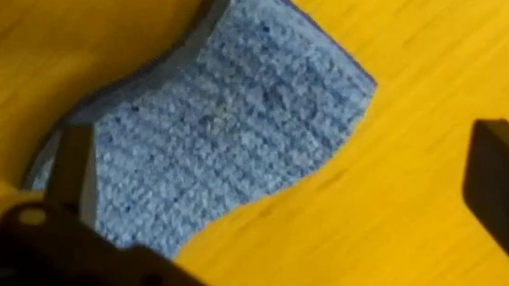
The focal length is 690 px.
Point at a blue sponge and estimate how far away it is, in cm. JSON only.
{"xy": [210, 118], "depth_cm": 23.2}
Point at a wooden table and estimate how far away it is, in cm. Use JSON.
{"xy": [498, 20], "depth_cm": 23.5}
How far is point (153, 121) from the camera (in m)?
0.23
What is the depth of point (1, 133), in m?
0.25
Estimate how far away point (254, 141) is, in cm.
23.4
